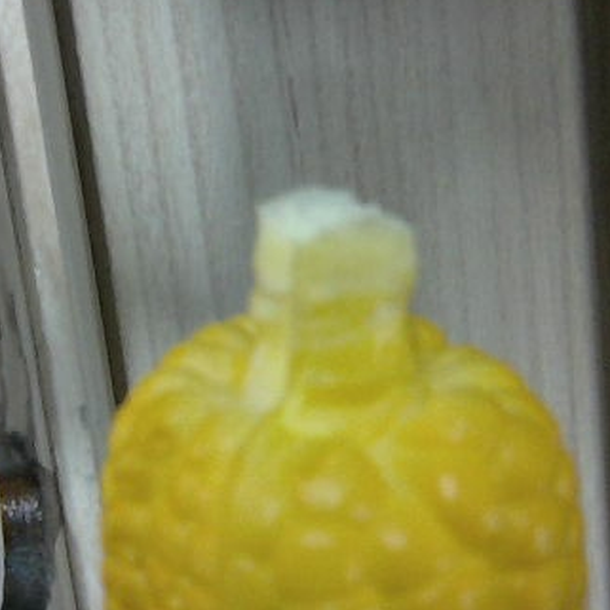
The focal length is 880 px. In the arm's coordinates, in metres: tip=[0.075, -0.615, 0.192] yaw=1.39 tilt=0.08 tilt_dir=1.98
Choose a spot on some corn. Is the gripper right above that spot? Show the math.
Corn: pixel (344, 523)
Spot straight below the gripper: (232, 360)
Gap right in the image ≈ -0.003 m
Gap up in the image ≈ 0.034 m, ignoring height (the point only appears below the landing spot because of the viewpoint)
Image right, in the arm's axes = (cos(yaw), sin(yaw)) = (cos(1.39), sin(1.39)) = (0.180, 0.984)
Image up, in the arm's axes = (-sin(yaw), cos(yaw)) = (-0.984, 0.180)
Move = gap right * image right + gap up * image up = -0.003 * (0.180, 0.984) + 0.034 * (-0.984, 0.180) = (-0.034, 0.003) m
Target = tip + move = (0.075, -0.615) + (-0.034, 0.003) = (0.041, -0.612) m
Length of the move = sqrt((-0.034)^2 + 0.003^2) = 0.034 m
Lined up (within 0.02 m)? 0.034 >= 0.02, so no
